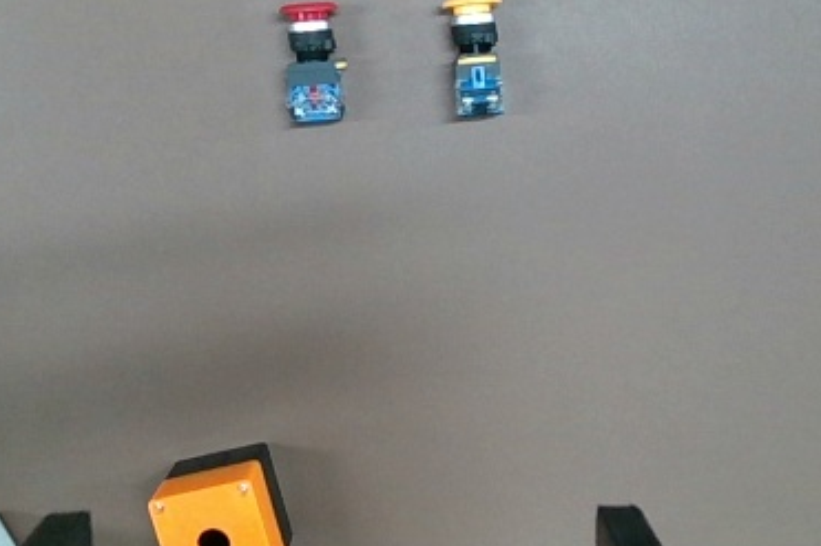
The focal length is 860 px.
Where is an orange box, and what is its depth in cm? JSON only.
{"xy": [215, 509], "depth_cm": 56.6}
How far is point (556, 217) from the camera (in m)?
0.593
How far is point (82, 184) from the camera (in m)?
0.600
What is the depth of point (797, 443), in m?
0.610
